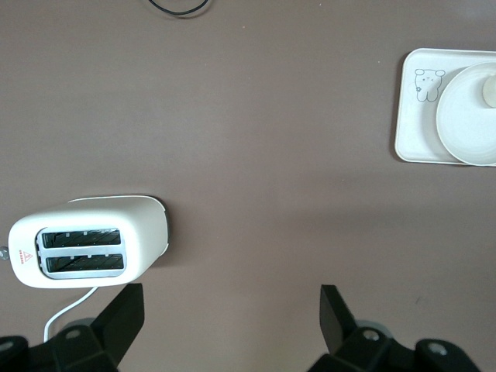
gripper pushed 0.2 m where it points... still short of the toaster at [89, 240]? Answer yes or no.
yes
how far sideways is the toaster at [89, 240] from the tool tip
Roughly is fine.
left 27 cm
